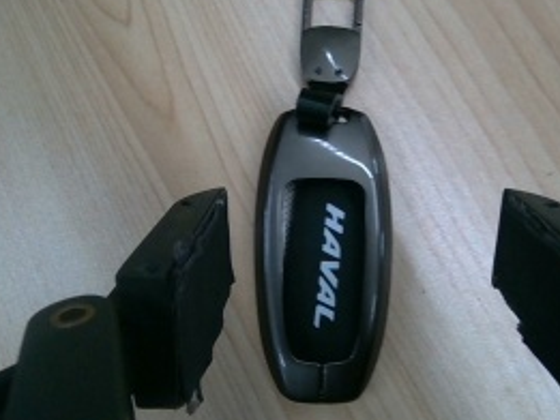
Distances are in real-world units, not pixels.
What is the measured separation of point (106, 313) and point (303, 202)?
0.081m

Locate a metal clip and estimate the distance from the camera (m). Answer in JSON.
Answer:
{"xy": [331, 20], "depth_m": 0.164}

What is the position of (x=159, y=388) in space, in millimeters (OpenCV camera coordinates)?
(-18, 27, 73)

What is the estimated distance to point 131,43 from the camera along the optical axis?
0.169 meters

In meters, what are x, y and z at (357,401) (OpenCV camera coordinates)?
(0.025, 0.060, 0.147)

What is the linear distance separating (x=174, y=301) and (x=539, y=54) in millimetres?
153

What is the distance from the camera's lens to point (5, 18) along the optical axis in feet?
0.575

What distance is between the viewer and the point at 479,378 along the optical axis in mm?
144

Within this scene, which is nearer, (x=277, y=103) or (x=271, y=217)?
(x=271, y=217)

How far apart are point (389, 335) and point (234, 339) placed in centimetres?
5.0

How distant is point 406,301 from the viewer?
0.149 meters

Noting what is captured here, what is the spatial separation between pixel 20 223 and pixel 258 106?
0.293ft

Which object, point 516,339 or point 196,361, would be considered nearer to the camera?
point 196,361

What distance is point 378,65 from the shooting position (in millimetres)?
160

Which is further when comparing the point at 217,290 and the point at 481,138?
the point at 481,138

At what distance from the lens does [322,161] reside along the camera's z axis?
0.138 meters

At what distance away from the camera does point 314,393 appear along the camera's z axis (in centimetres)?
13.6

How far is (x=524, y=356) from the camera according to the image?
0.472 ft
